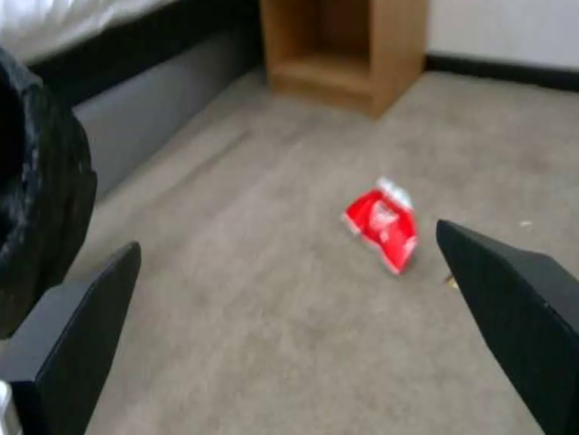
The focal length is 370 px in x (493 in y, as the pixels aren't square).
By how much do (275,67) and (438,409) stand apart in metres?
0.949

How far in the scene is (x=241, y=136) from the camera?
42.39 inches

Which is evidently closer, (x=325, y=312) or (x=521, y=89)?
(x=325, y=312)

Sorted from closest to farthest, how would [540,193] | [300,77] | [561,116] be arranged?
[540,193], [561,116], [300,77]

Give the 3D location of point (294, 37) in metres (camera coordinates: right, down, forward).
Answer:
(0.013, -0.461, 1.264)

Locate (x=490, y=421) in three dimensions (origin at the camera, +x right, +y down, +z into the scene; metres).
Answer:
(0.244, 0.186, 0.480)

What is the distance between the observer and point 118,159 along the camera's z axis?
957 mm

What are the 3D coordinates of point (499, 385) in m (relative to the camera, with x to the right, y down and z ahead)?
(0.270, 0.162, 0.510)

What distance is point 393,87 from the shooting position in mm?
1086

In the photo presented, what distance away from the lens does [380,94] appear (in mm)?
1032

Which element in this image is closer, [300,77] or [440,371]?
[440,371]

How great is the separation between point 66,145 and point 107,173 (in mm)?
522

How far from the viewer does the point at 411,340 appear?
0.567 m

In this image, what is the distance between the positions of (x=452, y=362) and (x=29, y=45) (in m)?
0.867

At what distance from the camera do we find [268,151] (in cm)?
100.3

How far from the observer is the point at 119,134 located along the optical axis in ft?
3.099

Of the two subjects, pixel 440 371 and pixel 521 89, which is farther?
pixel 521 89

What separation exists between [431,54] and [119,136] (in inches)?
37.64

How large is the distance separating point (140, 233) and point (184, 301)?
0.749 feet

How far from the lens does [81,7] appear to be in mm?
754

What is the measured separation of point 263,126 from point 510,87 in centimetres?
69.7

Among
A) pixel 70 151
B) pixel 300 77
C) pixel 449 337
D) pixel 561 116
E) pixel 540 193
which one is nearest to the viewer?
pixel 70 151

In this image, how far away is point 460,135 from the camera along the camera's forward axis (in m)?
0.940
